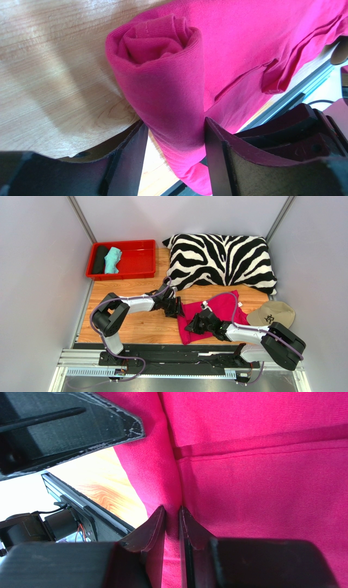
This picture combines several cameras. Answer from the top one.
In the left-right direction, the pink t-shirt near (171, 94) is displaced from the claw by 0.2 cm to the left.
